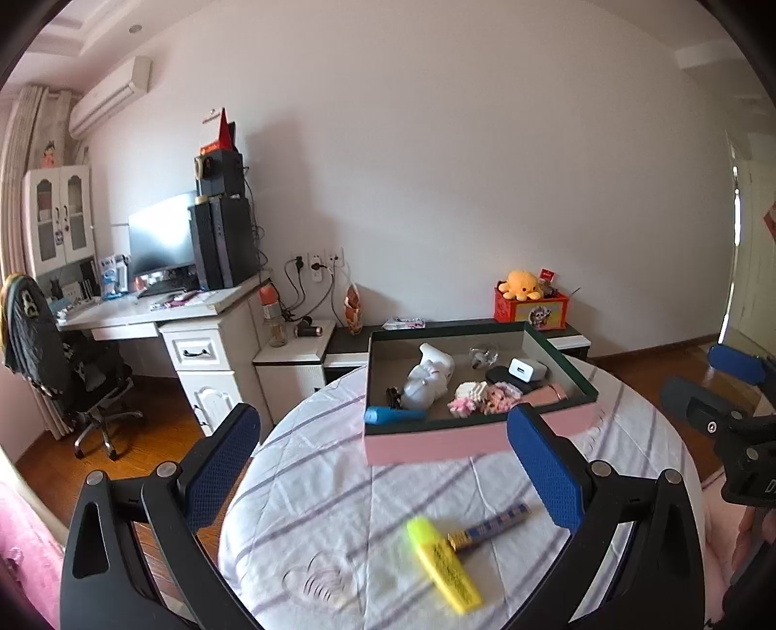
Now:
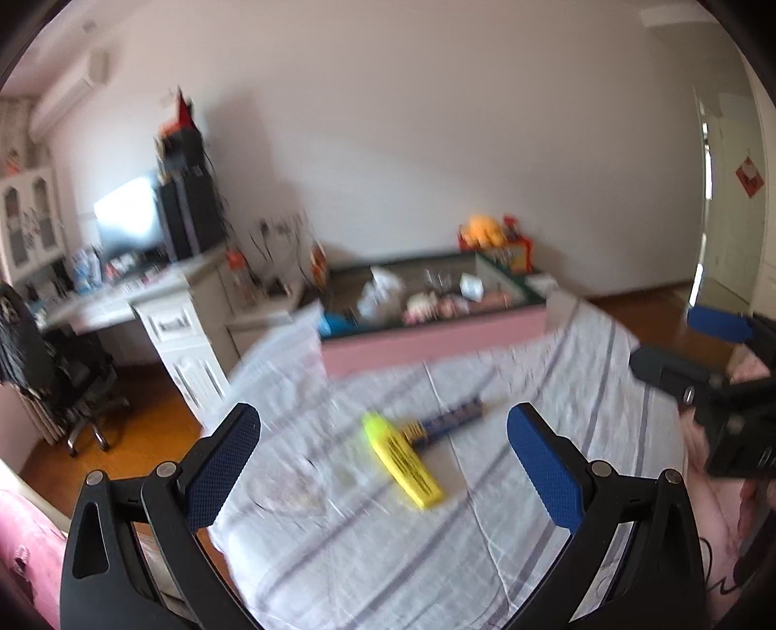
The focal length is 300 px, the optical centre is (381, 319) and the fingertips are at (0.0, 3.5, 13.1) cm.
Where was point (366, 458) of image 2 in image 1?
[408, 563]
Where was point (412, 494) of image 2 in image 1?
[452, 600]
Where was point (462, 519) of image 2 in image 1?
[497, 623]
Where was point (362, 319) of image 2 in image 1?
[407, 399]
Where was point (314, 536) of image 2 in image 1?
out of view
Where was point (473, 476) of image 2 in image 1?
[511, 583]
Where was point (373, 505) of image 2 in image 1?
[411, 608]
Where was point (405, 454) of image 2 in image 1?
[448, 562]
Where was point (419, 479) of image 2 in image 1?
[461, 588]
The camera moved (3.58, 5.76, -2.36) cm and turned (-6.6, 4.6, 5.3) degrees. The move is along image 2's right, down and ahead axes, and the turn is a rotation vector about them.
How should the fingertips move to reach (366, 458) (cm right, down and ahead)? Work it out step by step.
Same point in image 1: (408, 563)
Lens distortion: too large to triangulate
Depth ~ 23.4 cm
Right of the camera ~ -1.3 cm
Down from the camera ~ 11.8 cm
From the fingertips = (right, down, depth) - fingertips = (-1.3, 11.8, 23.4) - (0.0, 3.5, 13.1) = (-1.3, 8.3, 10.3) cm
Between the fingers? no
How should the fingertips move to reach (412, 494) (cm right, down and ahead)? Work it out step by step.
Same point in image 1: (452, 600)
Lens distortion: too large to triangulate
Depth ~ 19.1 cm
Right of the camera ~ 2.3 cm
Down from the camera ~ 12.8 cm
From the fingertips = (right, down, depth) - fingertips = (2.3, 12.8, 19.1) - (0.0, 3.5, 13.1) = (2.3, 9.3, 6.0) cm
Between the fingers? no
